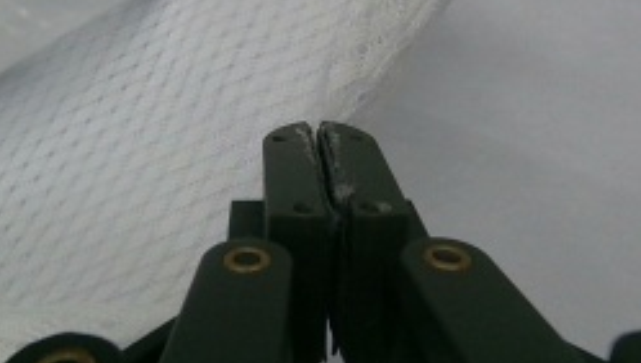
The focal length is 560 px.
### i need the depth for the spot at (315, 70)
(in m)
I'd estimate 0.138m.

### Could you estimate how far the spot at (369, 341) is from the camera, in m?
0.078m.

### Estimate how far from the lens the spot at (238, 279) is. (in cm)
Looks like 6.6cm.

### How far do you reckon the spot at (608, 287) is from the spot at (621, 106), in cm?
They're about 4.4cm apart.

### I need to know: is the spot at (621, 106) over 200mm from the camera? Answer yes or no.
no

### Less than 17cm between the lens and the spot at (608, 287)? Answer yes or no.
yes

